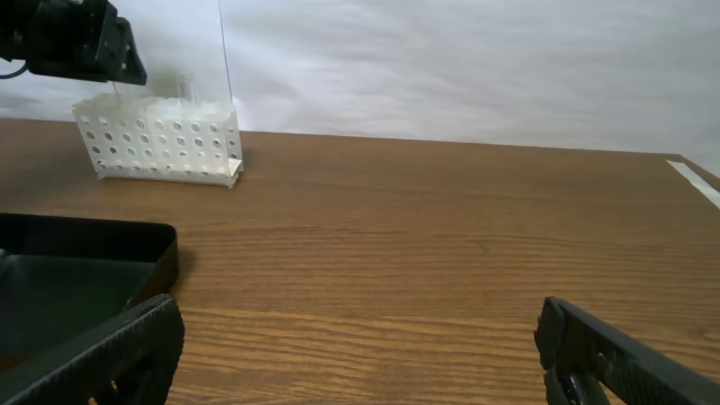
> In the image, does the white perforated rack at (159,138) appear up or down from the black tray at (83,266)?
up
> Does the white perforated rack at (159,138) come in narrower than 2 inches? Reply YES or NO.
NO
